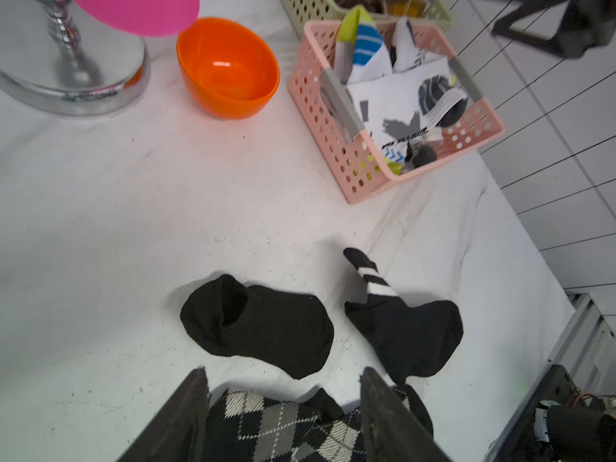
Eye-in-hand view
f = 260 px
[request] Should the TCP slide left or right to align with the plain sock at [260, 324]?
(A) right
(B) left
[reply] B
[request] Where's the argyle sock at [276, 424] relative to you, gripper frame, all three ways?
(A) right by 0 centimetres, up by 14 centimetres, forward by 6 centimetres
(B) right by 0 centimetres, down by 14 centimetres, forward by 6 centimetres
[reply] B
[request] How far ahead of the fingertips is the plain sock at [260, 324], measured along the gripper's pointing direction?
(A) 5 centimetres
(B) 12 centimetres
[reply] B
